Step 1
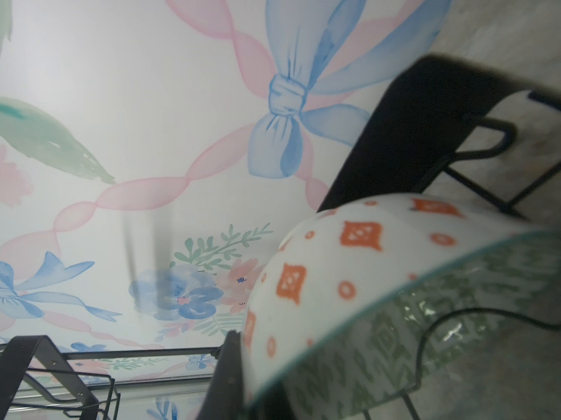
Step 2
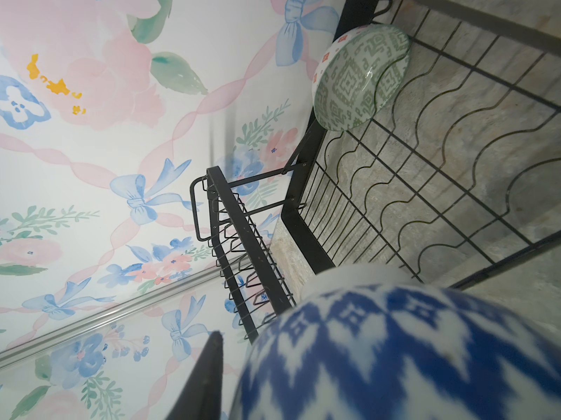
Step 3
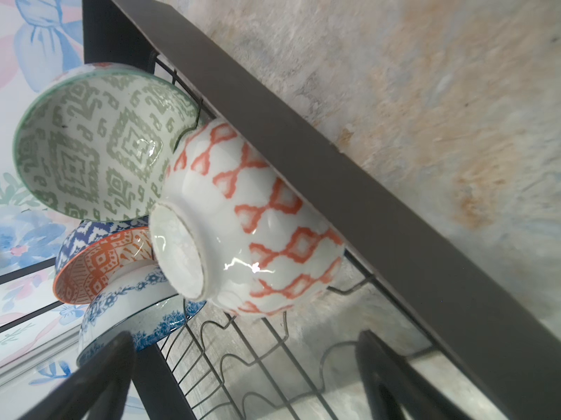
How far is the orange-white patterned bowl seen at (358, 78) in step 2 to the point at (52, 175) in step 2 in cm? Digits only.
48.0
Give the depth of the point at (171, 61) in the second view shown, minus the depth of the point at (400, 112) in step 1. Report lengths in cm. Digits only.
21.0
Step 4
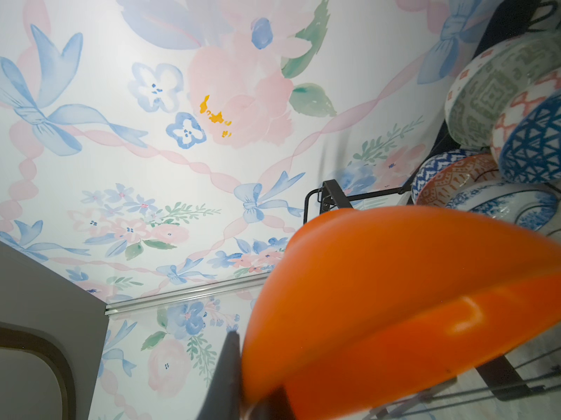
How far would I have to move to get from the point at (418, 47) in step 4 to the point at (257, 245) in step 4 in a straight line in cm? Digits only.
52.8
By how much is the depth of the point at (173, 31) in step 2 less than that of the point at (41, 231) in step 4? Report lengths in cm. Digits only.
16.3
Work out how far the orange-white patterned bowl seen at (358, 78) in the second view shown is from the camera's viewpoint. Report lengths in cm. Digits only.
34.8
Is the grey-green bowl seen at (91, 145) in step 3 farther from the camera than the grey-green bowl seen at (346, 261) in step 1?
yes
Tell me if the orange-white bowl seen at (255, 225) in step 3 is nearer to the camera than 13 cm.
yes
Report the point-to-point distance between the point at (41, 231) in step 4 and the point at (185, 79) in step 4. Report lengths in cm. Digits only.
47.6
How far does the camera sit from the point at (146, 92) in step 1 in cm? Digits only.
15.7
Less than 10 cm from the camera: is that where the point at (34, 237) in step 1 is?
no
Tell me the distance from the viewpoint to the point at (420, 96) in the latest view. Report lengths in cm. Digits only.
42.2
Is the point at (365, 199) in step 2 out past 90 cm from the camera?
no
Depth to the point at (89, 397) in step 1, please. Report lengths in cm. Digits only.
23.7
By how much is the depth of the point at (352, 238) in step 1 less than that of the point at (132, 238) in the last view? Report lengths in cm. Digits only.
47.1
